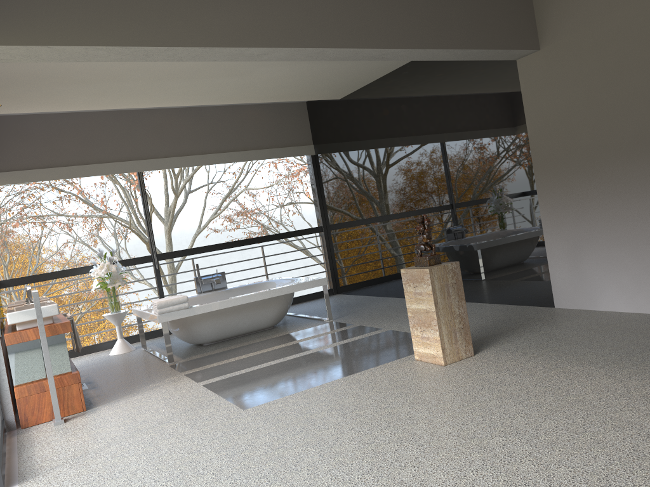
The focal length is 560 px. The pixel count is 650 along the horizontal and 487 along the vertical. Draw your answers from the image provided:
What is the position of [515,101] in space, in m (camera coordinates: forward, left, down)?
(5.24, -1.78, -1.27)

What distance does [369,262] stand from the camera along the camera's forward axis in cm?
781

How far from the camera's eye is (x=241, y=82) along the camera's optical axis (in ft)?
20.0

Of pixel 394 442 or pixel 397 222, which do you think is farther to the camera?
pixel 397 222

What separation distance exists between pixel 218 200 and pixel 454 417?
7217 mm

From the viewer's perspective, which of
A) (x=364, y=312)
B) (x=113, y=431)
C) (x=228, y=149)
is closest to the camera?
(x=113, y=431)

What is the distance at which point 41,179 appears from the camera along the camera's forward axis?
6785mm

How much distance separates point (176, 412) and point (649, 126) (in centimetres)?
404

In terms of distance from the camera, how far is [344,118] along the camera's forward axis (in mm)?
7780

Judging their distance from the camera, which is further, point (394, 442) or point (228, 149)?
point (228, 149)

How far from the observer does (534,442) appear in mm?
2536

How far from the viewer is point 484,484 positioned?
2242mm

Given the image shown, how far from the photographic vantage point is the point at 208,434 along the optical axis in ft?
11.0

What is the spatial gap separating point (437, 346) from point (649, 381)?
1335 millimetres

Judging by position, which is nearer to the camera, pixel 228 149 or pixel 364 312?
pixel 364 312

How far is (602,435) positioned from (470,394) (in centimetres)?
90

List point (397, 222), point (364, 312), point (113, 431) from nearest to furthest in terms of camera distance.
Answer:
point (113, 431) → point (364, 312) → point (397, 222)

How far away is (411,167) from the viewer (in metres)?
6.69

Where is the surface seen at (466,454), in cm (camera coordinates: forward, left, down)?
(254, -64, 98)

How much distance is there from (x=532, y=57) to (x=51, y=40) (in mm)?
3903

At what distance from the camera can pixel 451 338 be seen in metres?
3.99

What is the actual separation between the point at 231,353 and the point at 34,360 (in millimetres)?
1858

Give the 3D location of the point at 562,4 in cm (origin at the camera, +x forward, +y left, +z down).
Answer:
(468, -197, -195)
